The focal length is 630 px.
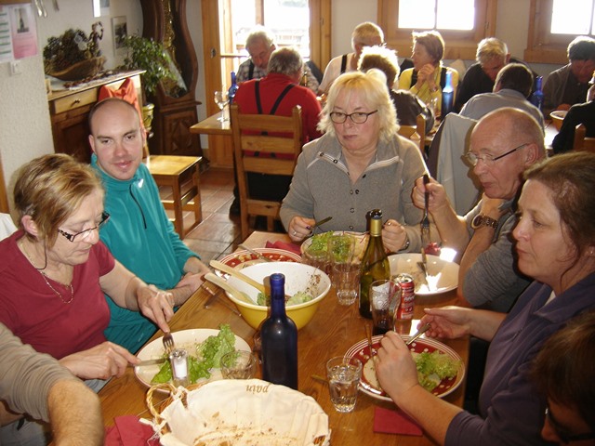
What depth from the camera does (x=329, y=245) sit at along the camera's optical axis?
2109 mm

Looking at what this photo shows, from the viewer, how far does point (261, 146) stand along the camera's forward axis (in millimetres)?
3752

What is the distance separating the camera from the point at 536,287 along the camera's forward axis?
1644 millimetres

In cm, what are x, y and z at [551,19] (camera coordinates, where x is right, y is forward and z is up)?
(229, 568, 183)

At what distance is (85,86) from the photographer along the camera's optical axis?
14.5 ft

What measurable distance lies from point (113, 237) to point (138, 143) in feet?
1.17

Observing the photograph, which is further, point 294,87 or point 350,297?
point 294,87

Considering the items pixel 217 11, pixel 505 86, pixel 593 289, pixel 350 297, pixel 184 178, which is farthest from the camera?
pixel 217 11

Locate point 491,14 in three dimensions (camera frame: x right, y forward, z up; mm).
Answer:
(1768, 5762, 1903)

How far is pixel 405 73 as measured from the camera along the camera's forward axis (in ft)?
17.0

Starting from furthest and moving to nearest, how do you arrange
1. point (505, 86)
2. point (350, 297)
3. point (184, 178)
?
point (184, 178), point (505, 86), point (350, 297)

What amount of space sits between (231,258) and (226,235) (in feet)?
8.22

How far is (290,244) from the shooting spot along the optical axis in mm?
2371

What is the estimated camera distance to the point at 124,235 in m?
2.28

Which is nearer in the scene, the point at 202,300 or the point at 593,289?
the point at 593,289

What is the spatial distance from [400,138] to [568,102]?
3.20m

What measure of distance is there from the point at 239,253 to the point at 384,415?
0.96 meters

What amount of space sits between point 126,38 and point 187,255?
335 cm

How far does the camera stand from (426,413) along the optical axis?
4.60 ft

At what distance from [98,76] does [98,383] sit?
10.6 feet

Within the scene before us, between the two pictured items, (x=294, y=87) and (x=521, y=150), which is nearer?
(x=521, y=150)

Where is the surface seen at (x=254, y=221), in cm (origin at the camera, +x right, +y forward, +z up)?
(-34, 499, 1)

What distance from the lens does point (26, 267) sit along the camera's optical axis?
1.75 m
